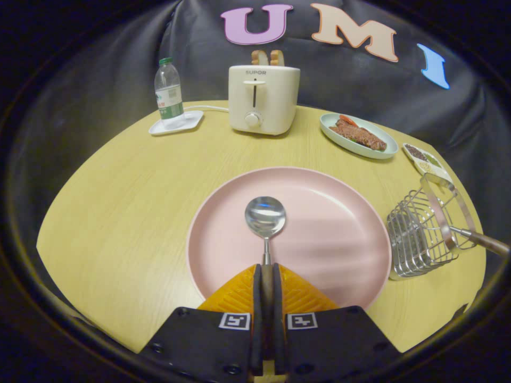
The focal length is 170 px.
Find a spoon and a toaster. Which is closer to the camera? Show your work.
Spoon: at (265, 217), depth ≈ 18.6 cm
Toaster: at (263, 99), depth ≈ 26.4 cm
Compare the depths: 18.6 < 26.4
Closer: spoon
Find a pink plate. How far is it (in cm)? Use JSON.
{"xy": [330, 239], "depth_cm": 18.2}
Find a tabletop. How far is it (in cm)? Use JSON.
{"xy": [128, 186], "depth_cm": 22.4}
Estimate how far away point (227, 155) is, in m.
0.29
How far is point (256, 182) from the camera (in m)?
0.21
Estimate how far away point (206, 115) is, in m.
0.42
